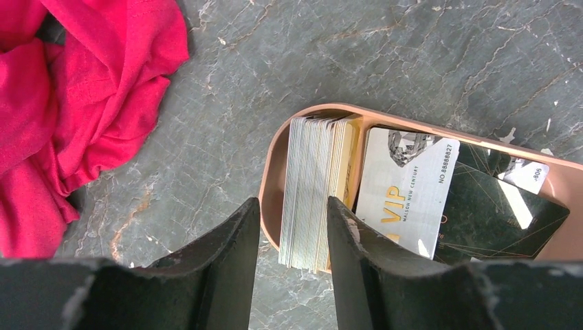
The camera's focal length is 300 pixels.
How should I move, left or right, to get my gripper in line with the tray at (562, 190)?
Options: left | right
right
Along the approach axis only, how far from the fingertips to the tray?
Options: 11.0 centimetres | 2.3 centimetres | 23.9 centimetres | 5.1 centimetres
2.3 centimetres
